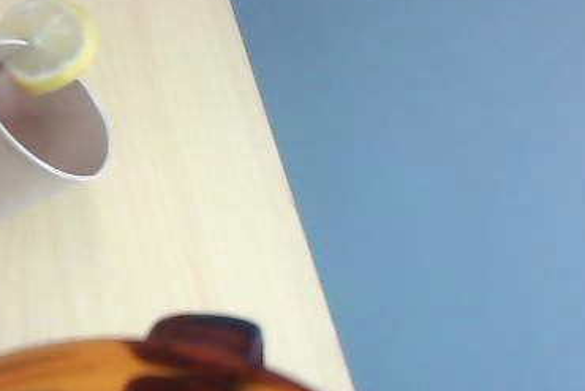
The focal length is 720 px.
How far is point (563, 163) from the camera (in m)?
1.617
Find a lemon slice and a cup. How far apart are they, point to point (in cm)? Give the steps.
Lemon slice: at (57, 29), depth ≈ 34.5 cm
Cup: at (0, 149), depth ≈ 31.1 cm
Gap across the image ≈ 6.5 cm
Depth gap = 34.5 − 31.1 = 3.4 cm
Straight-line distance = √(gap across the image² + depth gap²) = √(6.5² + 3.4²) = 7.3 cm
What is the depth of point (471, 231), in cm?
172.2
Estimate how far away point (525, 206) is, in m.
1.652
